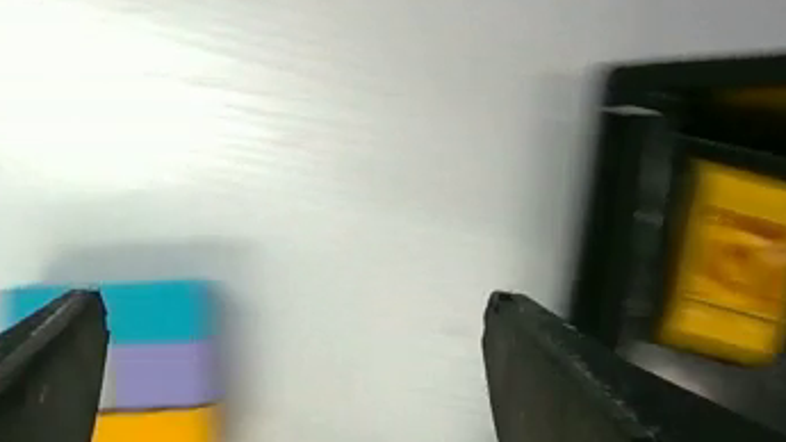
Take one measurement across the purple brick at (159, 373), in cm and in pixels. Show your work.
True size: about 1.8 cm
Edge pixels: (159, 345), (161, 407)
Size in the image = sqrt((161 - 159)^2 + (407 - 345)^2) = 62 px
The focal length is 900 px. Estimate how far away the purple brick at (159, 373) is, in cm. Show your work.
Distance = focal length * true size / size in the image = 900 * 1.8 / 62 = 26.1 cm
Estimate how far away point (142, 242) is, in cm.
30.4
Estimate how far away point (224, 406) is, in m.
0.30
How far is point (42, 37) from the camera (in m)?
0.31
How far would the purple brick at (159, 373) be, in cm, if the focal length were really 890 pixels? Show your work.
Distance = focal length * true size / size in the image = 890 * 1.8 / 62 = 25.8 cm
